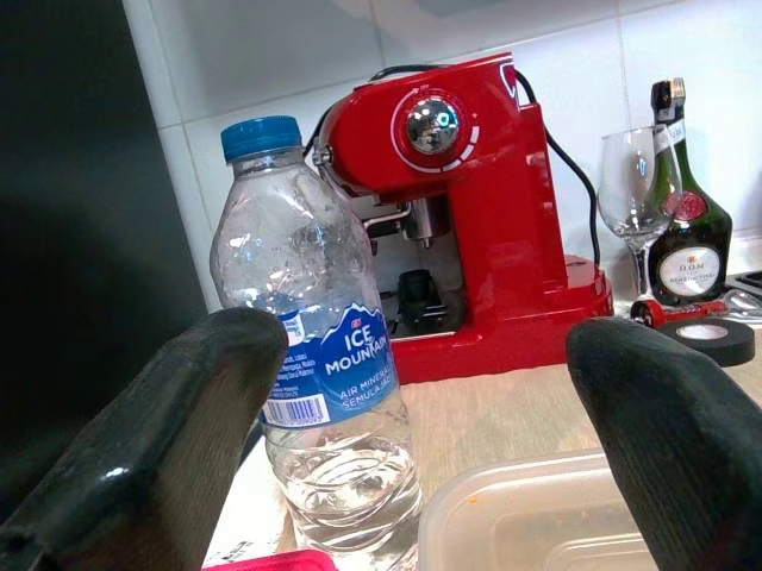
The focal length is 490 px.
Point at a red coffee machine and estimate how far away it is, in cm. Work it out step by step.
Pixel: (443, 143)
Edge pixels: (406, 77), (519, 368)
Span in the image = sqrt((519 - 406)^2 + (368 - 77)^2) = 312 px
Physical span: about 27.5 cm
Distance = focal length * physical span / span in the image = 490 * 27.5 / 312 = 43.2 cm
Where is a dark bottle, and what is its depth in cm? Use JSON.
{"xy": [688, 255], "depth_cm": 49.4}
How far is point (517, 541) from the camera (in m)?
0.167
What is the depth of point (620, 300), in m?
0.535
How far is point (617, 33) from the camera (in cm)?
57.1
